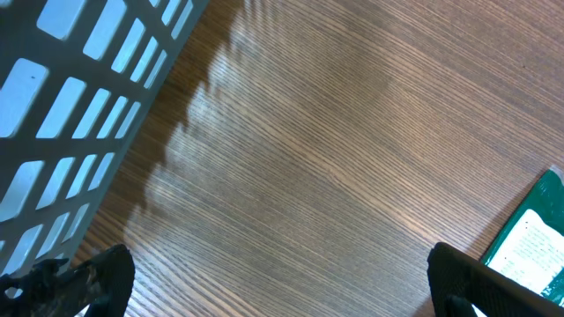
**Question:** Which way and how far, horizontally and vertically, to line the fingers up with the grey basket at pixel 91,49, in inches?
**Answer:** Left by 3.5 inches; up by 2.4 inches.

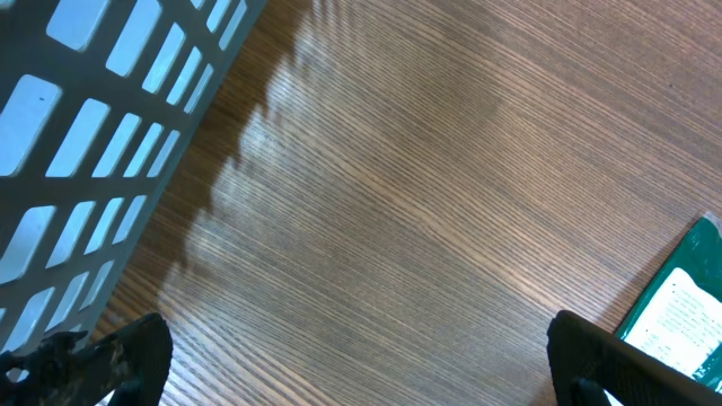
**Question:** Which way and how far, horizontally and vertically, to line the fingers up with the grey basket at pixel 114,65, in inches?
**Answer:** Left by 3.5 inches; up by 2.3 inches.

